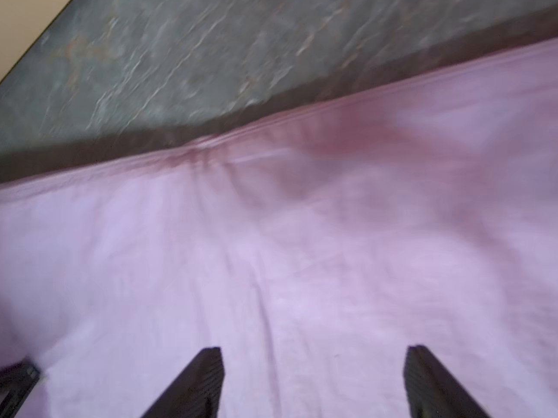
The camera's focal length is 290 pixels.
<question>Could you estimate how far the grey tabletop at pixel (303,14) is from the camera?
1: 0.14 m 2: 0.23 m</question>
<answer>1</answer>
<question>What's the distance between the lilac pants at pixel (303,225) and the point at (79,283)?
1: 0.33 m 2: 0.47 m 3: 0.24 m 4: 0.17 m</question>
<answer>4</answer>
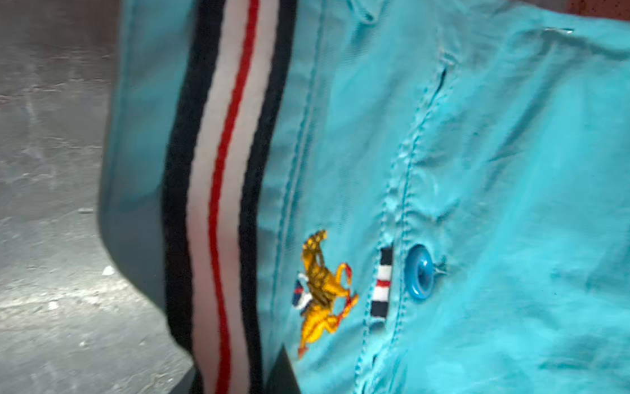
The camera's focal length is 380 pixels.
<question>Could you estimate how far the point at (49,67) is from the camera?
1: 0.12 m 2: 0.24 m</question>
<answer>2</answer>
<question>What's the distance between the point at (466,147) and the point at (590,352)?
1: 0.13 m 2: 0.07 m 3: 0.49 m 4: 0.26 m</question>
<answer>1</answer>
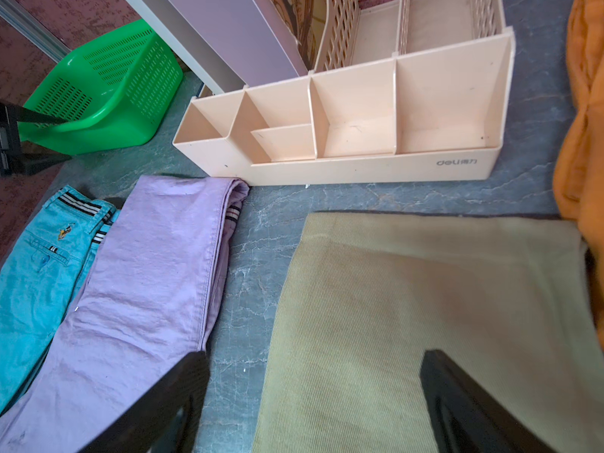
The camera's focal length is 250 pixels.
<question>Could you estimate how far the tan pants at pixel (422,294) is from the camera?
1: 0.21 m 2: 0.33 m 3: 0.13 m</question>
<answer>1</answer>
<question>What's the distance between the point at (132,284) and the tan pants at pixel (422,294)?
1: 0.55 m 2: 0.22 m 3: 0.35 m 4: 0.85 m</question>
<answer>3</answer>
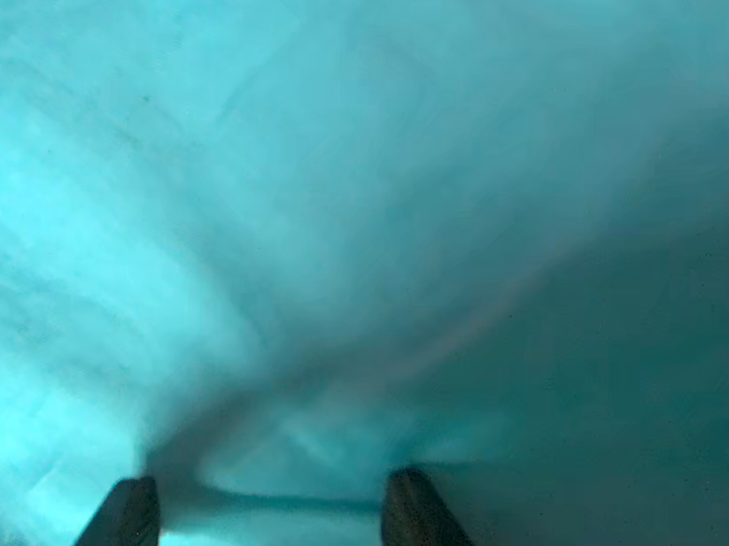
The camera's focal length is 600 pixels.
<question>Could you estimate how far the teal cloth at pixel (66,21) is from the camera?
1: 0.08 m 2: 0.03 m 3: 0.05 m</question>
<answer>1</answer>
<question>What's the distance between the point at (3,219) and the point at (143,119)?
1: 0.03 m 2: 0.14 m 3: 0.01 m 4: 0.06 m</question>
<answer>1</answer>
